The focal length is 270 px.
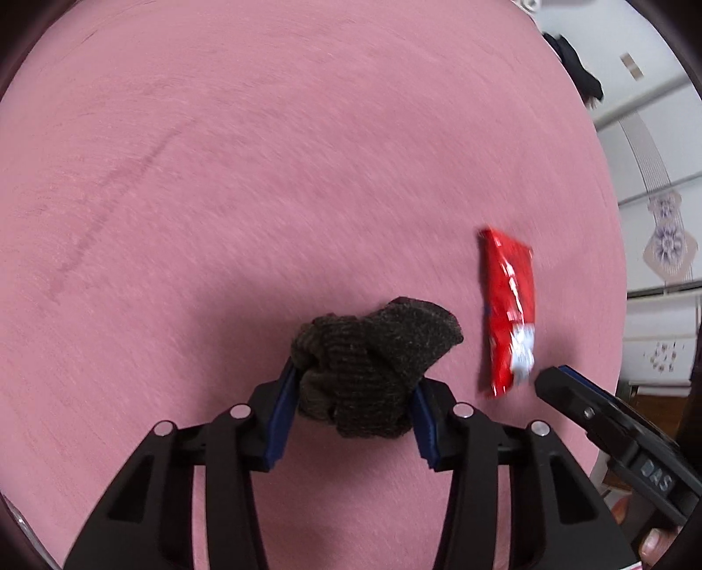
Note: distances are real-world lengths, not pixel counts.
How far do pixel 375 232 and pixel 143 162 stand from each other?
145mm

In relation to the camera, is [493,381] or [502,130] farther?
[502,130]

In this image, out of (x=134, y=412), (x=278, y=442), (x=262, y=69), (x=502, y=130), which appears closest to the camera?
(x=278, y=442)

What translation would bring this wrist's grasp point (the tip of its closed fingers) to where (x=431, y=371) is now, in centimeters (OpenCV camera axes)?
(4.4, 0.8, 1.0)

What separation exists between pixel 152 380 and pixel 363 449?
11.5 centimetres

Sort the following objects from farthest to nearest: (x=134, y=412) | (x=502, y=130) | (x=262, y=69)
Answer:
(x=502, y=130), (x=262, y=69), (x=134, y=412)

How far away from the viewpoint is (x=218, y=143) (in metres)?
0.122

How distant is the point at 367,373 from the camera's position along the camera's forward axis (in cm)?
9.1

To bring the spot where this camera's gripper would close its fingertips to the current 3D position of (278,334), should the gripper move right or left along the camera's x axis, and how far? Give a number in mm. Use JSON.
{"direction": "left", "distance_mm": 34}

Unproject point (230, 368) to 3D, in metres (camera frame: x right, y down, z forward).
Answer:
(-0.057, 0.035, 0.115)

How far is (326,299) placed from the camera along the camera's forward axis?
0.130m

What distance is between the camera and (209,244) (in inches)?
4.62

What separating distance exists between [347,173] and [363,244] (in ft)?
0.138

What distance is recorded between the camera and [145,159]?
10.9 cm

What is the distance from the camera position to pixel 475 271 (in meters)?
0.155

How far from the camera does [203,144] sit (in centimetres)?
11.9

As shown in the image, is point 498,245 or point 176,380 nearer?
point 176,380

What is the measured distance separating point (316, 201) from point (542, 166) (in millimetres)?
234

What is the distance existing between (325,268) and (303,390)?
0.059 metres

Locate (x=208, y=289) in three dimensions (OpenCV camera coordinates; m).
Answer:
(-0.068, -0.002, 0.115)

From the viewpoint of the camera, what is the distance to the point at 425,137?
0.157m

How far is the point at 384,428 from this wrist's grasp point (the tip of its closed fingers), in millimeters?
41

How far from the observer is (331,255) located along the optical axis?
13.2 cm

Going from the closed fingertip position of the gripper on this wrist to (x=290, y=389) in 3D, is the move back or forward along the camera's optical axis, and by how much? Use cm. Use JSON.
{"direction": "back", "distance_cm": 3.7}

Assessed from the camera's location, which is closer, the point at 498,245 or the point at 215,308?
the point at 215,308

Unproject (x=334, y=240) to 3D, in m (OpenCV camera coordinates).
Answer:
(-0.008, -0.027, 0.134)

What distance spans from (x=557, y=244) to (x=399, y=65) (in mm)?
208
